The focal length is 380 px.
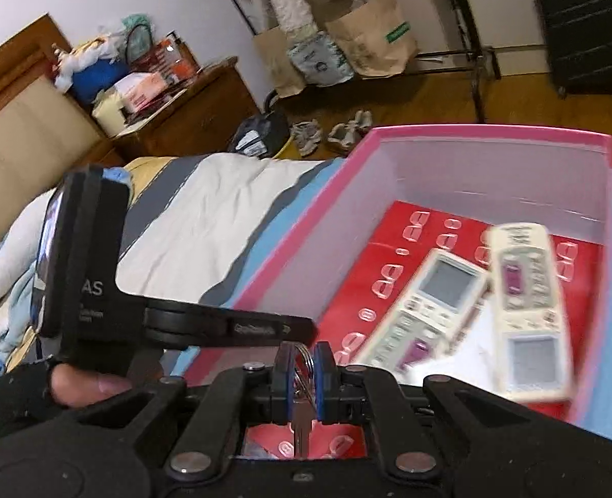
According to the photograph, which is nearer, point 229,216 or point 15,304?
point 229,216

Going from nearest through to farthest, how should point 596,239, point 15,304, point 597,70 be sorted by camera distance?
point 596,239, point 15,304, point 597,70

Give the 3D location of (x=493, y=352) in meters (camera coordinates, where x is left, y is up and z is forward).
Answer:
(-0.126, -0.068, 0.226)

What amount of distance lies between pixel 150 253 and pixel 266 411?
565 mm

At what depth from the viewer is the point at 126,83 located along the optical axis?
0.96 m

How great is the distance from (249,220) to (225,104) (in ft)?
2.60

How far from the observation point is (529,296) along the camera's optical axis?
0.762 ft

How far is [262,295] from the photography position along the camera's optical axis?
26.4 cm

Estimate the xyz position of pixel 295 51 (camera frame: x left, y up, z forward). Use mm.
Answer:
(41, 822, 1430)

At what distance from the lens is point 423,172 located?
1.066ft

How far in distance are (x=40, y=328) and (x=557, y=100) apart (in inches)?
60.65

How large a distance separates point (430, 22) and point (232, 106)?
3.164 ft

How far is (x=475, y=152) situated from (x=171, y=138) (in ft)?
3.16

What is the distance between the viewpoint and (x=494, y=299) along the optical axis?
0.802 ft

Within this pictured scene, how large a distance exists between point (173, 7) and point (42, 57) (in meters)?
0.61

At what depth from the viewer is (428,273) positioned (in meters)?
0.28

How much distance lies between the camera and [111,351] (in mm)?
158

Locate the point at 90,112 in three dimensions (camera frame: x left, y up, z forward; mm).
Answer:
(700, 453, 1037)

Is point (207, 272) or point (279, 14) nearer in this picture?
point (207, 272)

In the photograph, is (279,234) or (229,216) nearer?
(279,234)

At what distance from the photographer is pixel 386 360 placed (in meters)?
0.26

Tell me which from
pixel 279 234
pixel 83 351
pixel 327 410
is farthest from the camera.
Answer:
pixel 279 234

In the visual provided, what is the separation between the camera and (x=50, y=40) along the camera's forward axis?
2.995 ft
